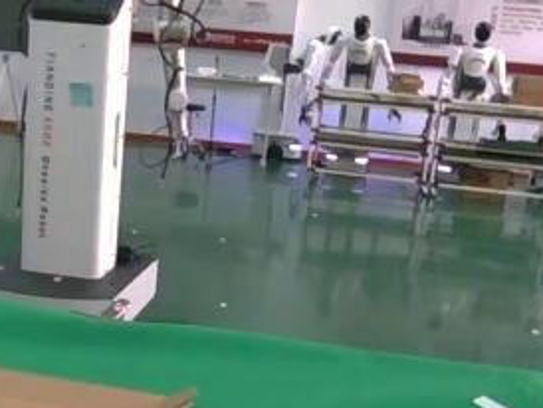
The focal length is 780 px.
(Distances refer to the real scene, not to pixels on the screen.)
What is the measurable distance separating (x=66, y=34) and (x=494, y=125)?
4406 mm

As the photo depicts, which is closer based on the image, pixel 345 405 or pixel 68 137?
pixel 345 405

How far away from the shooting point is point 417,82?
6311 millimetres

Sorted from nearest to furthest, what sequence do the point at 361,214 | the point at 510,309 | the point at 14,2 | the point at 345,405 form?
the point at 345,405, the point at 510,309, the point at 361,214, the point at 14,2

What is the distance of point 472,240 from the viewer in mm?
4834

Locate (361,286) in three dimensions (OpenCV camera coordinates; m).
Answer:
(0.424, 0.397, 3.745)

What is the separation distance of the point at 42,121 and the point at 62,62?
0.203 meters

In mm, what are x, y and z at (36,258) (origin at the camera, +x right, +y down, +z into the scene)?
(-808, 187, 2608)

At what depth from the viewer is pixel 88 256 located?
8.570 ft

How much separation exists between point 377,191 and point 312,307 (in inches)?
107.78

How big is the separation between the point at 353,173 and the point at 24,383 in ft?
18.794

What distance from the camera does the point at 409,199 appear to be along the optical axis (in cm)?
581.0

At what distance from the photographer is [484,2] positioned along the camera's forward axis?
6451 millimetres

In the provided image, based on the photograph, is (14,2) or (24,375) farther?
(14,2)

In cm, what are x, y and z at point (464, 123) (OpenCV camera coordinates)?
(146.8, -60.3, 619.3)

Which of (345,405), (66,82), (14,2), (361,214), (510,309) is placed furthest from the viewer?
(14,2)

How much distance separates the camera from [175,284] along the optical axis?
11.461ft

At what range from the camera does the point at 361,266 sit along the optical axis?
160.94 inches

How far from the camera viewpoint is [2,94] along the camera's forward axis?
22.396ft

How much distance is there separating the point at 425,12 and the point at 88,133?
4.571 m

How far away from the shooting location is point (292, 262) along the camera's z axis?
4036 mm

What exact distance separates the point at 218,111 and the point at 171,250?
8.929 ft
